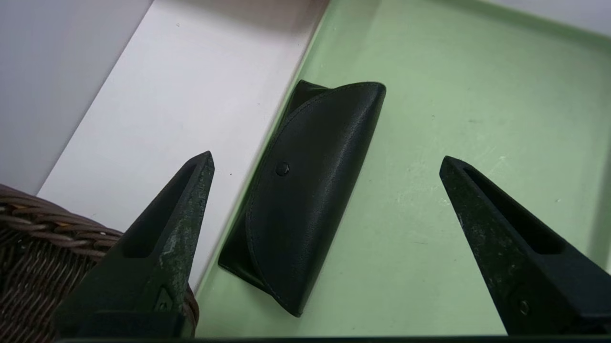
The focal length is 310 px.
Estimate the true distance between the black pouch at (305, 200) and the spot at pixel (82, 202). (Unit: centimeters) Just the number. 19.4
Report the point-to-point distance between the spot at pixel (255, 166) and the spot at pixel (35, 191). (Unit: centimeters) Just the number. 18.9
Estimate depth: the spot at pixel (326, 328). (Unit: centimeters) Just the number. 22.6
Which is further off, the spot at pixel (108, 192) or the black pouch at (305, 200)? spot at pixel (108, 192)
